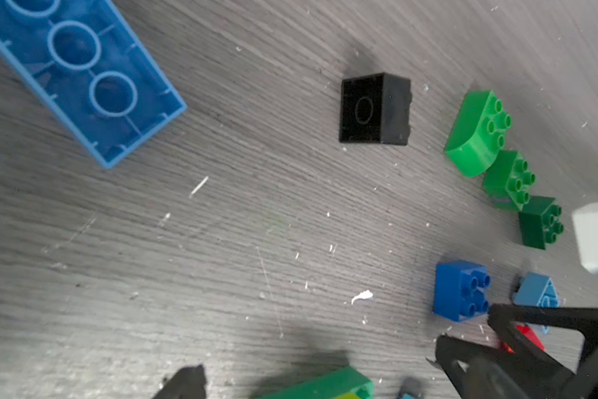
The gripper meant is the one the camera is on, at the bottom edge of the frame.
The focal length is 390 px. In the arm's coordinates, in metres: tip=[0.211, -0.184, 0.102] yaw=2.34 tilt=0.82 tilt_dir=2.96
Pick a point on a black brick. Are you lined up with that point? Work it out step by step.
Black brick: pixel (374, 110)
Where the gripper would land if lowered straight down: (193, 295)
Error right in the picture ~ 0.078 m
Error up in the picture ~ 0.073 m
Picture right, in the arm's axes = (cos(yaw), sin(yaw)) = (cos(2.34), sin(2.34)) = (-0.696, 0.718)
Picture up, in the arm's axes = (-sin(yaw), cos(yaw)) = (-0.718, -0.696)
Move = error right * picture right + error up * picture up = 0.078 * (-0.696, 0.718) + 0.073 * (-0.718, -0.696) = (-0.107, 0.005) m
New position = tip + move = (0.211, -0.184) + (-0.107, 0.005) = (0.104, -0.179) m
Length of the move = sqrt((-0.107)**2 + 0.005**2) = 0.107 m
Lined up (within 0.02 m)? 0.107 >= 0.02, so no
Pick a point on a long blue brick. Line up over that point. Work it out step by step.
Long blue brick: pixel (51, 35)
Where the gripper would land if lowered straight down: (193, 295)
Error right in the picture ~ -0.049 m
Error up in the picture ~ 0.086 m
Picture right, in the arm's axes = (cos(yaw), sin(yaw)) = (cos(2.34), sin(2.34)) = (-0.696, 0.718)
Picture up, in the arm's axes = (-sin(yaw), cos(yaw)) = (-0.718, -0.696)
Move = error right * picture right + error up * picture up = -0.049 * (-0.696, 0.718) + 0.086 * (-0.718, -0.696) = (-0.028, -0.095) m
New position = tip + move = (0.211, -0.184) + (-0.028, -0.095) = (0.183, -0.279) m
Length of the move = sqrt((-0.028)**2 + (-0.095)**2) = 0.099 m
Already lined up (within 0.02 m)? 0.099 >= 0.02, so no
